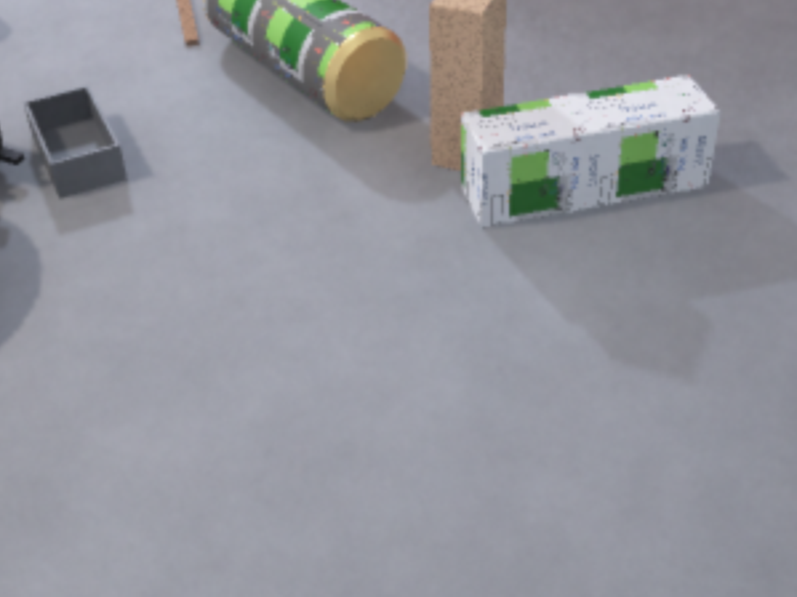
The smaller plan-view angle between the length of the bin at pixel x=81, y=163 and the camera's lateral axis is 65 deg.
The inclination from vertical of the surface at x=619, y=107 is 90 deg.
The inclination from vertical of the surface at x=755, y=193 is 90 deg.
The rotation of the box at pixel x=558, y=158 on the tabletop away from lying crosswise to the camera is 14 deg.
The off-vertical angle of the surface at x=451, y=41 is 0 deg.
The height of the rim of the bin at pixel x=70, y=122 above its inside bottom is 1.9 cm.
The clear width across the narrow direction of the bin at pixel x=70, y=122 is 3.2 cm.
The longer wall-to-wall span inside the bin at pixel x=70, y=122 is 6.2 cm.
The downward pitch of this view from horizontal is 41 deg.
